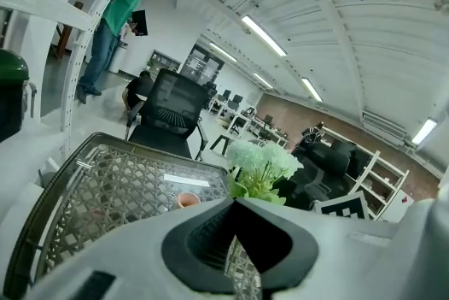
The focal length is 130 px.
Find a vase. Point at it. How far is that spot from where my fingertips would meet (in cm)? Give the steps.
Where the fingertips would meet: pixel (239, 194), depth ≈ 11.0 cm
Vase: pixel (185, 200), depth ≈ 22.5 cm
Forward = object depth - fingertip depth = 22.5 - 11.0 = 11.5 cm
Right of the fingertips ≈ -9.5 cm
Down from the fingertips ≈ 7.2 cm
Straight-line distance = sqrt(forward^2 + right^2 + down^2) = sqrt(11.5^2 + (-9.5)^2 + 7.2^2) = 16.6 cm
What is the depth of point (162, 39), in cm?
284.6
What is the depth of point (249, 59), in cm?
449.0
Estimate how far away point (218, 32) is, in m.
3.592
